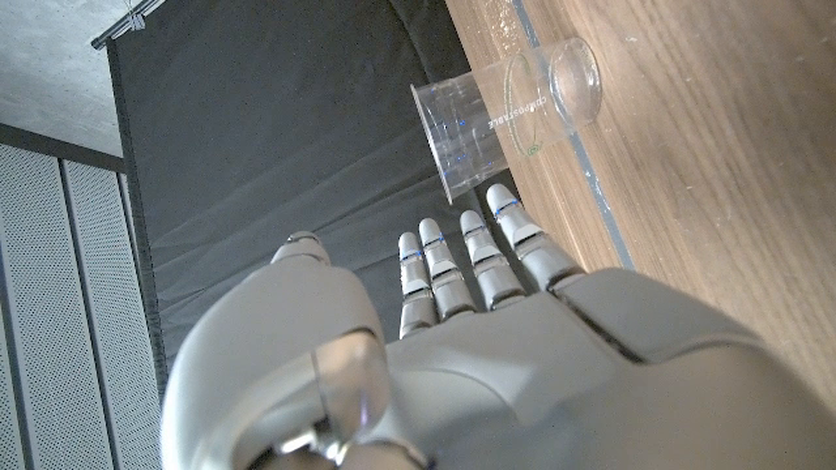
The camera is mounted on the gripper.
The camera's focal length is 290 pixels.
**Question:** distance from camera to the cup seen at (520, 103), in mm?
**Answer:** Approximately 200 mm.

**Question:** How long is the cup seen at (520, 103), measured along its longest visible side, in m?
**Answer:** Approximately 0.126 m.

